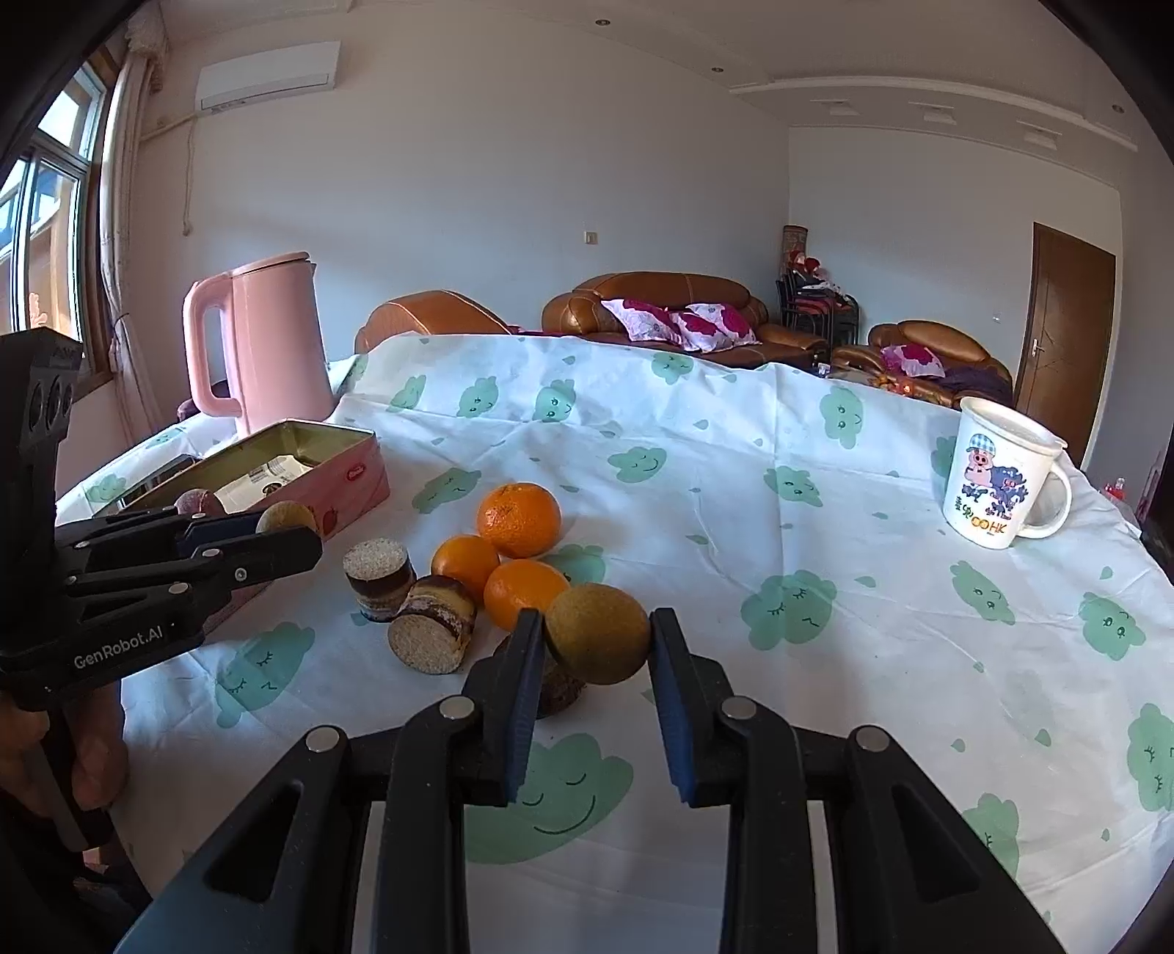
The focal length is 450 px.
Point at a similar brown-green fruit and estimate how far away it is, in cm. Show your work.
Position in the image: (596, 627)
Endpoints: (590, 583), (608, 684)
Apparent span = √((608 - 590)² + (684 - 583)²) = 103 px
Physical span ≈ 2.6 cm
Distance from the camera = focal length · physical span / apparent span = 450 · 2.6 / 103 = 11.4 cm
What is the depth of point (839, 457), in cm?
36.5
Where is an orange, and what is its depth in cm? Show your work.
Position in the image: (519, 518)
Endpoints: (477, 521), (560, 521)
Apparent span = 560 - 477 = 83 px
Physical span ≈ 4.6 cm
Distance from the camera = focal length · physical span / apparent span = 450 · 4.6 / 83 = 24.9 cm
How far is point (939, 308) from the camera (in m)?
2.804
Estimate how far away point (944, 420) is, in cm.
34.6
